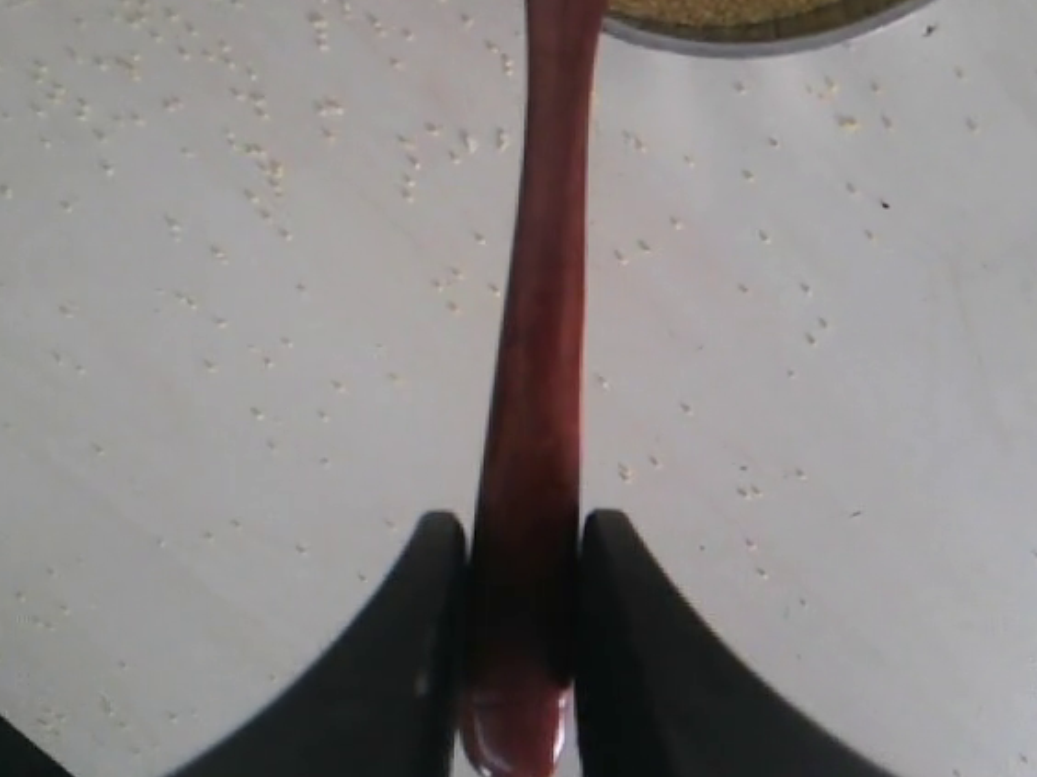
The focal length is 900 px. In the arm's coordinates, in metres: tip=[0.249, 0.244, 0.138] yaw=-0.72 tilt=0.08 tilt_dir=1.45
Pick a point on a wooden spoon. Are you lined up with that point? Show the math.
Wooden spoon: pixel (523, 570)
Going straight down, the gripper lands at: (521, 577)
Gap right in the picture ≈ 0.000 m
Gap up in the picture ≈ 0.009 m
Picture right, in the arm's axes = (cos(yaw), sin(yaw)) = (cos(-0.72), sin(-0.72)) = (0.752, -0.659)
Picture up, in the arm's axes = (-sin(yaw), cos(yaw)) = (0.659, 0.752)
Move = gap right · picture right + gap up · picture up = 0.000 · (0.752, -0.659) + 0.009 · (0.659, 0.752) = (0.006, 0.007) m
Goal = tip + move = (0.249, 0.244) + (0.006, 0.007) = (0.255, 0.251) m
Length of the move = √(0.006² + 0.007²) = 0.009 m
Lined up (within 0.02 m)? 0.009 < 0.02, so yes
